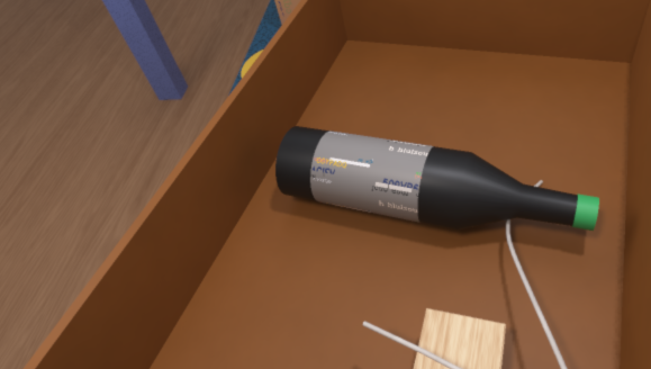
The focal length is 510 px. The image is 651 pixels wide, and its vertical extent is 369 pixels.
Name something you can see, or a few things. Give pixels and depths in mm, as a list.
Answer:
- bottle (417, 182): 461 mm
- block (469, 353): 378 mm

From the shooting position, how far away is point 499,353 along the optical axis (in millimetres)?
373

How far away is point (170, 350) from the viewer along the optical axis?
484 mm

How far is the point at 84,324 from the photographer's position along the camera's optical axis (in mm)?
397

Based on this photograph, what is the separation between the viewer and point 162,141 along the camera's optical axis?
1.921 metres

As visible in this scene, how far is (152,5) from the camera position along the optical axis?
2.660 m

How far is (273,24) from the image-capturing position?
831 mm

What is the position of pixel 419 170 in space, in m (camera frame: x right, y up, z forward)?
(0.087, 0.013, 0.462)

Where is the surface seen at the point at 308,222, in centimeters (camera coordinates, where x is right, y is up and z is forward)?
(-1.8, -4.0, 54.8)

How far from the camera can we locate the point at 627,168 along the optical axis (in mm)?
507

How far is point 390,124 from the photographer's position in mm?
620

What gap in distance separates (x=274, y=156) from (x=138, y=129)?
1.535m

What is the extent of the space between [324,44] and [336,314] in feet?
1.237
